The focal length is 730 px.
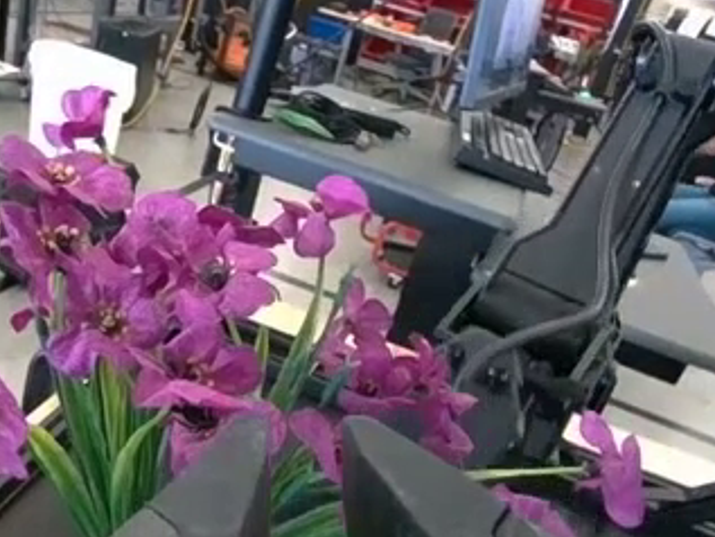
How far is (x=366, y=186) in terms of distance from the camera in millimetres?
1011

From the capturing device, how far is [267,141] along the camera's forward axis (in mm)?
1033

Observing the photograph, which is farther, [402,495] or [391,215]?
[391,215]

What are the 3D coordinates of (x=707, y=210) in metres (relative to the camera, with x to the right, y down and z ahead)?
(1.633, -0.263, 3.782)

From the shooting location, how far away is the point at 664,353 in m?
0.997

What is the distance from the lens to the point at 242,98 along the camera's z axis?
3.584 feet

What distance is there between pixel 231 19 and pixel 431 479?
5.798 meters

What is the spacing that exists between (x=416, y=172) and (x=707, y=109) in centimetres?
59.3

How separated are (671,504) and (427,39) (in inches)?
213.79

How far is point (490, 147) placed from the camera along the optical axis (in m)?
1.228

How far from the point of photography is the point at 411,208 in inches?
39.70

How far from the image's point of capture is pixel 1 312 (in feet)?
7.160

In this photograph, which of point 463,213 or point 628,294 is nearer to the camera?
point 463,213

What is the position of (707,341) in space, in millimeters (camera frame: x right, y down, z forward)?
(452, 99, 1034)

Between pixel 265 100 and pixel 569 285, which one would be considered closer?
pixel 569 285

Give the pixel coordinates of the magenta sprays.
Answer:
(145, 292)

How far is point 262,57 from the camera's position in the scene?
42.25 inches
